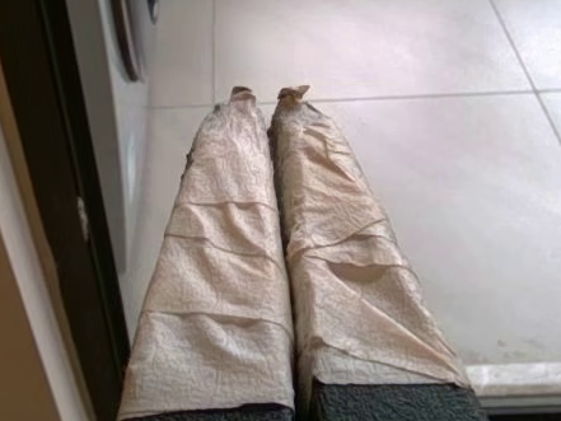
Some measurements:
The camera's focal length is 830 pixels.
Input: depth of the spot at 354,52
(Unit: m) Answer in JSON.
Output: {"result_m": 1.74}
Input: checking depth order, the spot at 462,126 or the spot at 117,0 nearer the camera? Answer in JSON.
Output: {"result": "spot at 117,0"}
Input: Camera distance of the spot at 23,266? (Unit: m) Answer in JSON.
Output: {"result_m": 0.64}
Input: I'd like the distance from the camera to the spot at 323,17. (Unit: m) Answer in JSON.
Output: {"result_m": 1.84}
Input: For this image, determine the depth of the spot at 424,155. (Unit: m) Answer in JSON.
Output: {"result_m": 1.49}
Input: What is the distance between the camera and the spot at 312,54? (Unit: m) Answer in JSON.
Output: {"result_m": 1.73}
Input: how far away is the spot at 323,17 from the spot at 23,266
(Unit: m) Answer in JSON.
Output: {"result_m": 1.32}
